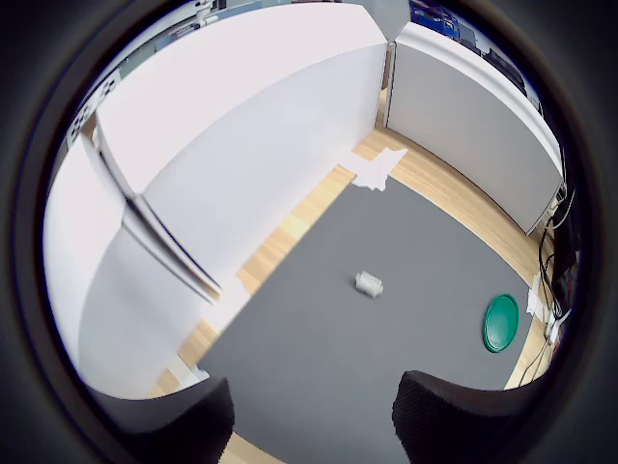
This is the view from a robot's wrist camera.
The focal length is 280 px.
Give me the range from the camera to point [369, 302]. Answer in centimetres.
28.5 cm
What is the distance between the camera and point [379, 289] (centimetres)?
27.6 cm
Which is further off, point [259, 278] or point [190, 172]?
point [259, 278]
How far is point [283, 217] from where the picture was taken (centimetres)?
33.3 cm
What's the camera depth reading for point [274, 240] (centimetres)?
32.6 cm
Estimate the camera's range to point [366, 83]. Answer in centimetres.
29.3 cm
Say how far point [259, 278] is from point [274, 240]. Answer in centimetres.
5.1 cm
